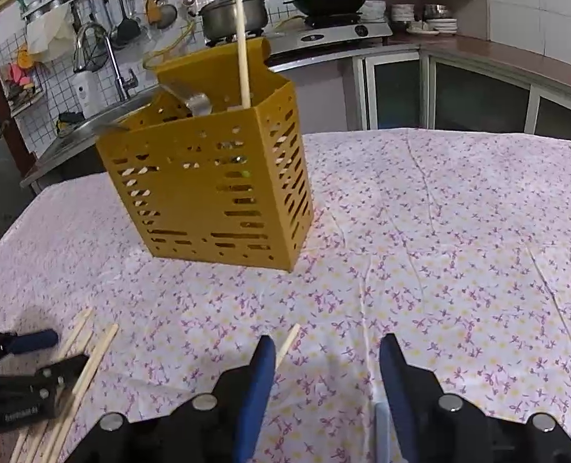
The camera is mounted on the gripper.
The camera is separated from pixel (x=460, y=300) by 19.1 cm.
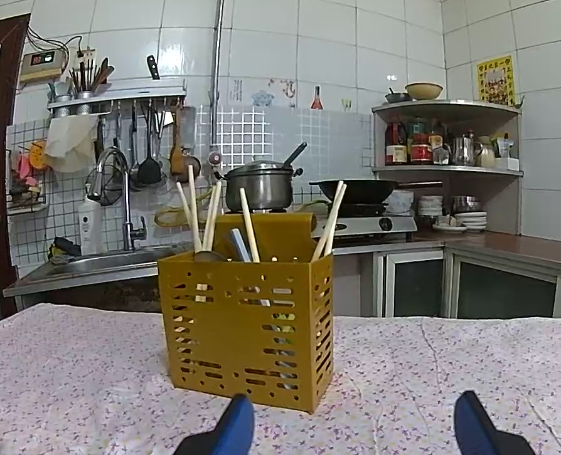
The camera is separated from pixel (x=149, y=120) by 146.0 cm.
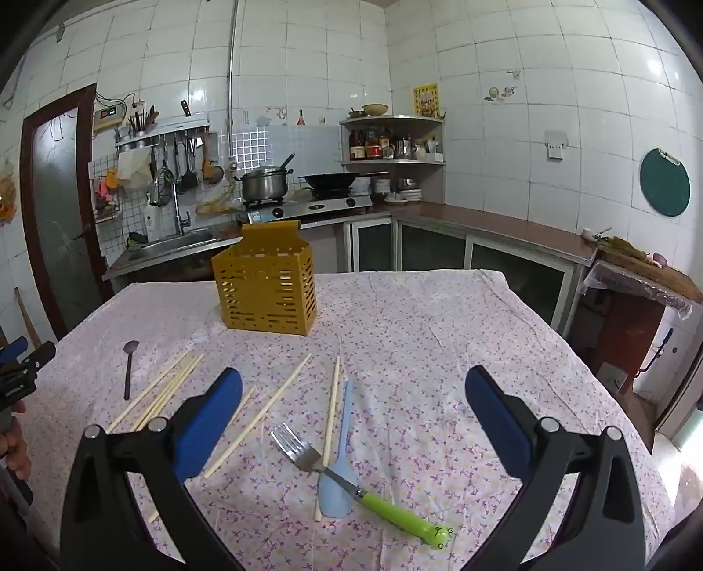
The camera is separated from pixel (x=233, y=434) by 23.9 cm.
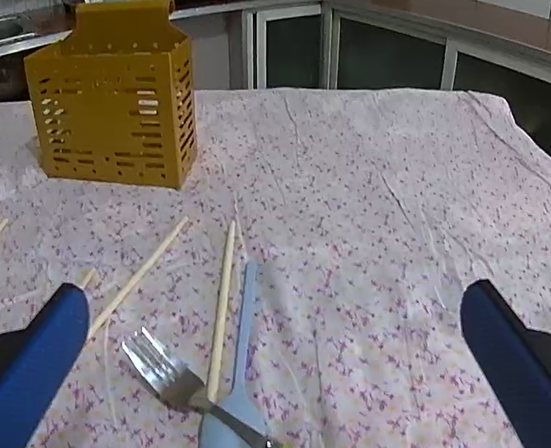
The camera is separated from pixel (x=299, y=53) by 147.9 cm.
